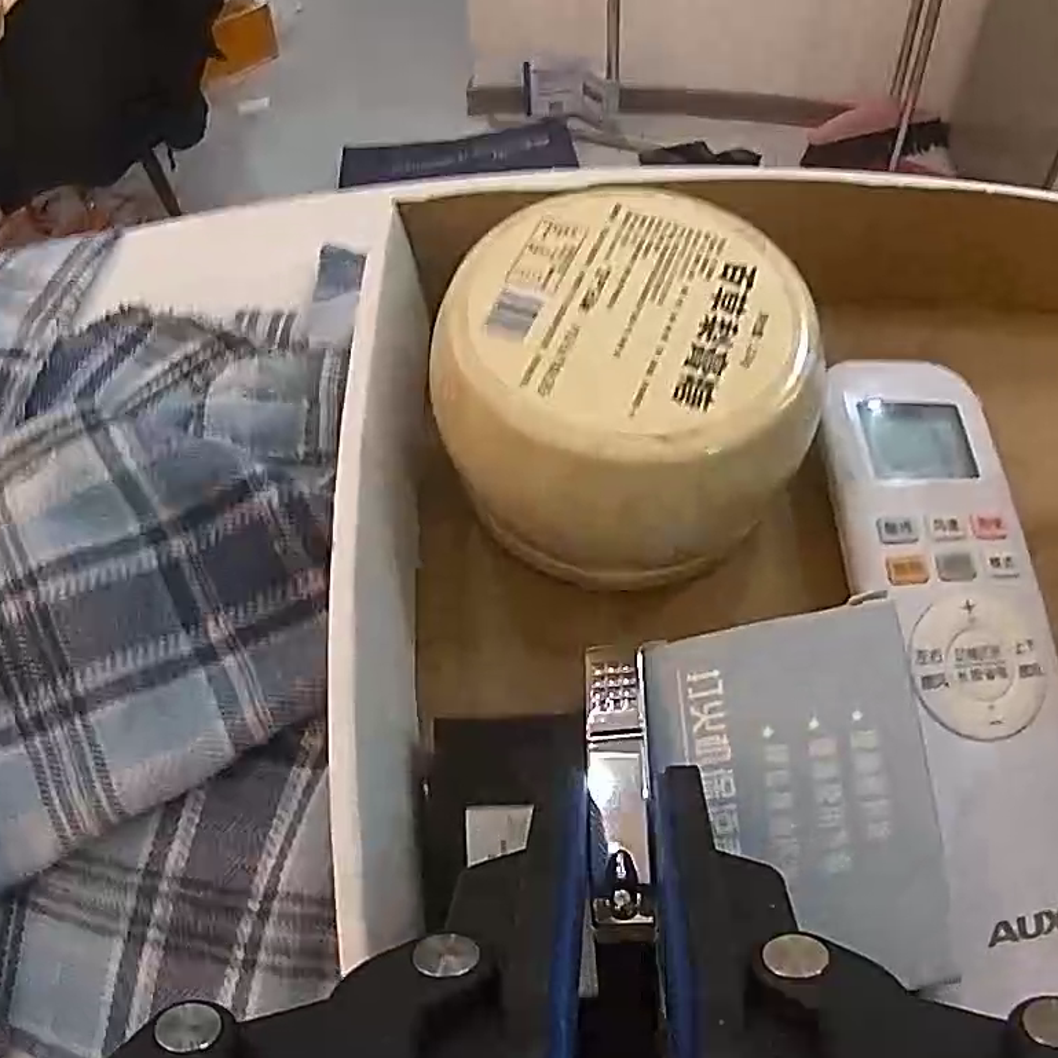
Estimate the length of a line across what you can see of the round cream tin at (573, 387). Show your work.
Real span ≈ 6.6 cm
Endpoints: (428, 387), (819, 387)
Span in the image = 819 − 428 = 391 px
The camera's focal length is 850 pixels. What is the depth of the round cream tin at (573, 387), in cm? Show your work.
Distance from the camera = focal length × real span ÷ span in the image = 850 × 6.6 ÷ 391 = 14.3 cm
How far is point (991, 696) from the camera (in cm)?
14.4
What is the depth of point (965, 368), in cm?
19.7
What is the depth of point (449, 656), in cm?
15.9
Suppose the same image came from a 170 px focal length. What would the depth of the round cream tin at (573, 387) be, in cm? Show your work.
Distance from the camera = focal length × real span ÷ span in the image = 170 × 6.6 ÷ 391 = 2.9 cm
